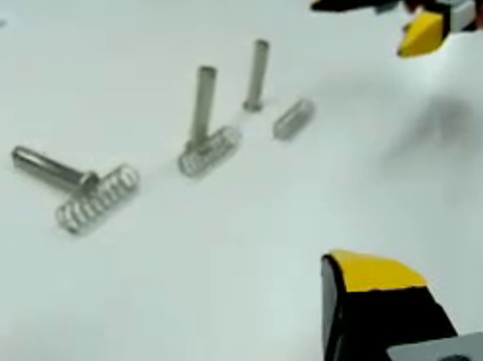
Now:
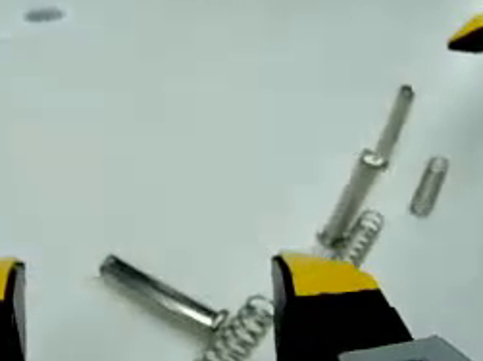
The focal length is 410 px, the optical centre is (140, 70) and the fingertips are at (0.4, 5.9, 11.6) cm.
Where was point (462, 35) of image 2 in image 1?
out of view
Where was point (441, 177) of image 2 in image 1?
[308, 113]
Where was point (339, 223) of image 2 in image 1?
[197, 131]
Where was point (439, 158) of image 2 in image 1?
[307, 100]
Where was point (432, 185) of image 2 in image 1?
[295, 115]
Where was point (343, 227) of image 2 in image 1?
[200, 134]
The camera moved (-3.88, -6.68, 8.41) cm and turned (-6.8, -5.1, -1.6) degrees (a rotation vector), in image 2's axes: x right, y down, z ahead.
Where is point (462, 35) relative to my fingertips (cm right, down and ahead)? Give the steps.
Same point in image 1: out of view, so can't triangulate
Estimated depth ≈ 22.2 cm
Right of the camera ≈ 22.7 cm
Down from the camera ≈ -2.5 cm
Offset = (right, down, depth) − fingertips = (22.7, -2.5, 22.2) − (0.4, 5.9, 11.6) = (22.3, -8.4, 10.6) cm
Between the fingers? no
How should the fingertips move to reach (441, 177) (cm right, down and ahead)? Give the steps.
Same point in image 1: (308, 113)
Lens distortion: too large to triangulate
Estimated depth ≈ 20.6 cm
Right of the camera ≈ 19.5 cm
Down from the camera ≈ 6.9 cm
Offset = (right, down, depth) − fingertips = (19.5, 6.9, 20.6) − (0.4, 5.9, 11.6) = (19.1, 1.0, 9.0) cm
Between the fingers? no
